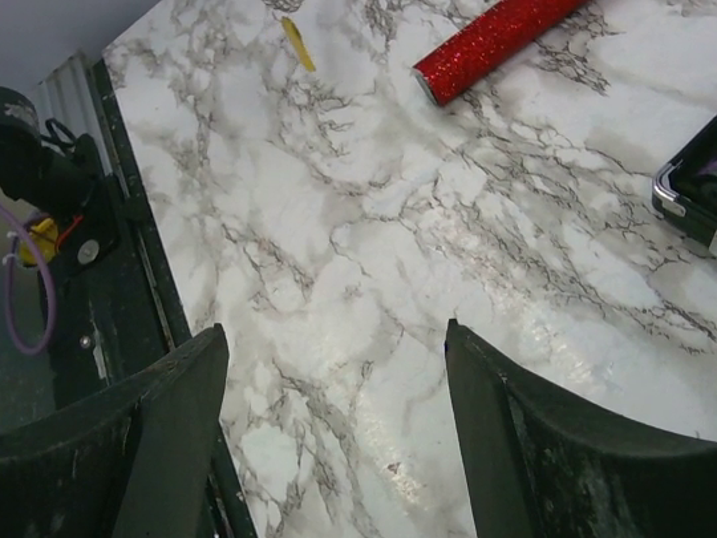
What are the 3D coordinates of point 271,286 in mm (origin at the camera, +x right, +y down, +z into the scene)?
(-72, 14, 432)

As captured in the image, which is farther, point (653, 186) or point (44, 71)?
point (44, 71)

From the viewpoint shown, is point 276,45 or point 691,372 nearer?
point 691,372

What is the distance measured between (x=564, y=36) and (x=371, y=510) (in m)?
0.380

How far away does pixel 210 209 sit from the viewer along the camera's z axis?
1.640ft

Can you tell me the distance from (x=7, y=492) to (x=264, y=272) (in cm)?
38.8

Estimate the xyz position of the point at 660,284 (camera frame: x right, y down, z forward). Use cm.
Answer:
(18.2, 1.0, 31.1)

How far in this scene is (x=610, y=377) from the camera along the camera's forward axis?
303mm

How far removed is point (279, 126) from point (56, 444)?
465 millimetres

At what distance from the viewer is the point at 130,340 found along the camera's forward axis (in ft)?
1.556

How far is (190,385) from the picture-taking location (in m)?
0.116

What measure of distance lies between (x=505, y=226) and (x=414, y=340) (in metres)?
0.103

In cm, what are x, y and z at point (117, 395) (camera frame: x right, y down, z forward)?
(-4.5, 2.3, 9.6)

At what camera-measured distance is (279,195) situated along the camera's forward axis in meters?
0.468

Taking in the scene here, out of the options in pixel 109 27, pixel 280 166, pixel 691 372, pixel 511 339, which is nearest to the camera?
pixel 691 372

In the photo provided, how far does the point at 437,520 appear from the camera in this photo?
1.019 ft

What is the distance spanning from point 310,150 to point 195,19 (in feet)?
1.029

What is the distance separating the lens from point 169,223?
516mm

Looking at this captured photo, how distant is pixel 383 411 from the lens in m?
0.351

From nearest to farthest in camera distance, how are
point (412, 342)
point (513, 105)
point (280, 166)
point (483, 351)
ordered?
point (483, 351) < point (412, 342) < point (513, 105) < point (280, 166)

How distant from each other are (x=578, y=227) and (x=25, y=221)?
0.595 metres

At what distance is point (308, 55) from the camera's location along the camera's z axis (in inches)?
20.42

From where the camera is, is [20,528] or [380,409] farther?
[380,409]
